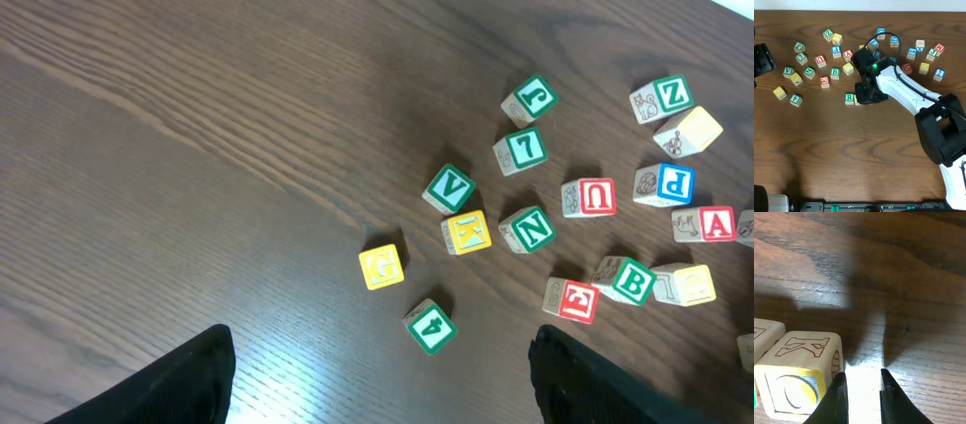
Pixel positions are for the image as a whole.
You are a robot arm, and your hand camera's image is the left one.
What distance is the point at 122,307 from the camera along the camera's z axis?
322 mm

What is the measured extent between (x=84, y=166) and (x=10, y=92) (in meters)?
0.10

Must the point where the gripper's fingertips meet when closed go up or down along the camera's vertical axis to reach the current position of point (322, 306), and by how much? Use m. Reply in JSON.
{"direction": "down", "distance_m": 0.046}

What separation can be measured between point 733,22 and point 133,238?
0.59m

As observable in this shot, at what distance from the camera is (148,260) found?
0.33 meters

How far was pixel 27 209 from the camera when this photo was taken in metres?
0.33

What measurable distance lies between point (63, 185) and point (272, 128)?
0.613 feet

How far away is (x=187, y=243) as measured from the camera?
32.9cm

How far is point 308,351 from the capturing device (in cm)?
32.4

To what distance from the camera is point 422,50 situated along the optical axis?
0.35 meters

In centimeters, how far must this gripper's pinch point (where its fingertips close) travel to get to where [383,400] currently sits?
26.0

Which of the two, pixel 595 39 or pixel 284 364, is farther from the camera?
pixel 595 39

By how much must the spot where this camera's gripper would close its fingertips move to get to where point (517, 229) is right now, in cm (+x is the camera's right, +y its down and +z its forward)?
(11.3, -1.9, 21.5)

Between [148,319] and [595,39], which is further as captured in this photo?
[595,39]

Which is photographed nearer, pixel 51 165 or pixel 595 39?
pixel 51 165

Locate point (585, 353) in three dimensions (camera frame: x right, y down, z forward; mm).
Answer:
(42, 29, 77)

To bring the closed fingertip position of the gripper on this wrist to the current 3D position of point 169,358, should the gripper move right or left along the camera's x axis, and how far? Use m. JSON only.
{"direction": "left", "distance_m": 0.041}

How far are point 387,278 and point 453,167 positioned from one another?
0.10 m

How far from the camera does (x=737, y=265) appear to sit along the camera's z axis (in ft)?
1.13

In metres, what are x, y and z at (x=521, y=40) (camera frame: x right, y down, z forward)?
(0.133, -0.162, 0.358)

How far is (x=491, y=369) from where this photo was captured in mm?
329

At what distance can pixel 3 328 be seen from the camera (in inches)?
12.47

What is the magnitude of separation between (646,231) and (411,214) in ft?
0.71

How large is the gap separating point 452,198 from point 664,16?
0.29 metres

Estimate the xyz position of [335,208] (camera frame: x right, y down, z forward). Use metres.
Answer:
(-0.039, -0.004, 0.337)
